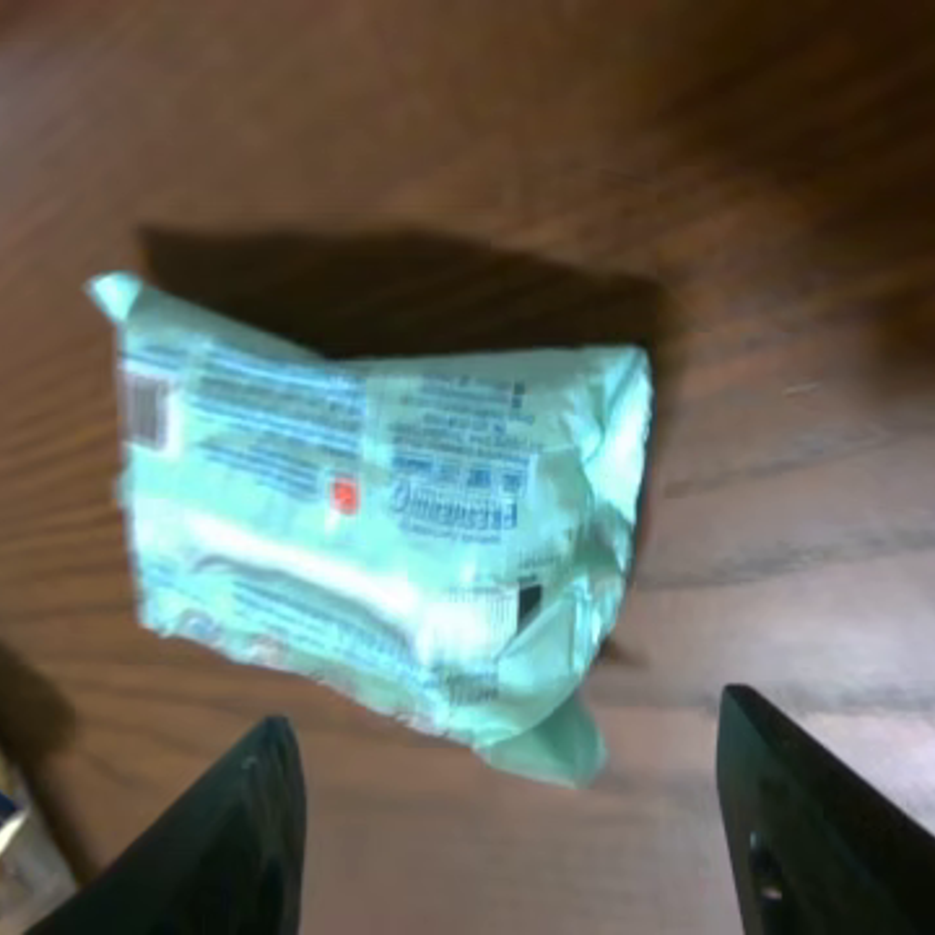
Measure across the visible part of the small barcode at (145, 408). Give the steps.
Actual size: about 1.4 cm
Opposite edges: (144, 444), (147, 374)
Size in the image = sqrt((147 - 144)^2 + (444 - 374)^2) = 70 px
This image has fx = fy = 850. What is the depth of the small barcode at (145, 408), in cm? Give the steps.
Depth = focal length * actual size / size in the image = 850 * 1.4 / 70 = 17.0 cm
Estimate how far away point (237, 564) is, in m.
0.157
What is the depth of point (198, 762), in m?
0.245
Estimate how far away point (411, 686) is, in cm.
14.2
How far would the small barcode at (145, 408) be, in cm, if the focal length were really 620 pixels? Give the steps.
Depth = focal length * actual size / size in the image = 620 * 1.4 / 70 = 12.4 cm
